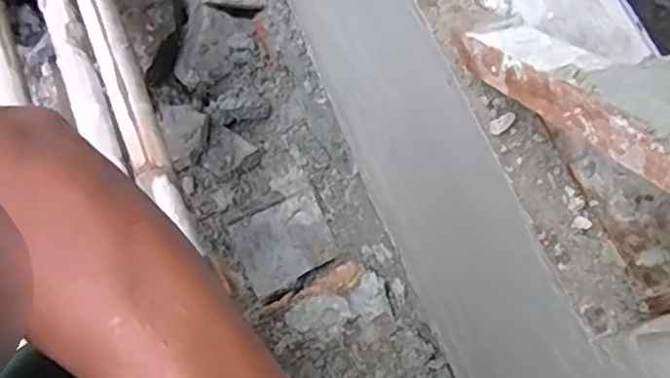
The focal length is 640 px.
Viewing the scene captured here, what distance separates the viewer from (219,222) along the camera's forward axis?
1.001 m

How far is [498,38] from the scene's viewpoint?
1.028 feet

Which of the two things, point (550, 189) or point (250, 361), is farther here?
point (550, 189)

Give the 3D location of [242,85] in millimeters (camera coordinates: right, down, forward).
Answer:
(-150, -169, 1041)

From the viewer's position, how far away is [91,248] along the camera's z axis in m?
0.221

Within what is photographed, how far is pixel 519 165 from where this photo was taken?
0.336 meters

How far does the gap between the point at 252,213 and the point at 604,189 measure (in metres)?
0.714

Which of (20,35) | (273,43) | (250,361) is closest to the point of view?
(250,361)

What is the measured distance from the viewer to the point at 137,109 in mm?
737

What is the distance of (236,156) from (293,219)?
0.142m

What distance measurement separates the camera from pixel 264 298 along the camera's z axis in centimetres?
93.4

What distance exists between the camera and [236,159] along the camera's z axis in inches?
40.17

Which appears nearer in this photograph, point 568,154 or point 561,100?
point 561,100

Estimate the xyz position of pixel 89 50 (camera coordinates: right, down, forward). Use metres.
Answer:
(-0.299, -0.169, 0.776)

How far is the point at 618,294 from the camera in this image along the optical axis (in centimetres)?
31.4

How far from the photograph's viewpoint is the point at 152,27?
982 millimetres

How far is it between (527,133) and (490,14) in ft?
0.231

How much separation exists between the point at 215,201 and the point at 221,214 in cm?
2.8

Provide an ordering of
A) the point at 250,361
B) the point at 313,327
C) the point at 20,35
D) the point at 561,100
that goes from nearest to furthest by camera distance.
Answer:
the point at 250,361 < the point at 561,100 < the point at 313,327 < the point at 20,35

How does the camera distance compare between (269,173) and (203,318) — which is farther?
(269,173)

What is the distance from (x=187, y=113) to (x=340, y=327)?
42.4 centimetres

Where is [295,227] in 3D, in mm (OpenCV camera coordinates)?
(-60, 59, 976)

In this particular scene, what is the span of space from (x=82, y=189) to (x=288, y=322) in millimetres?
692
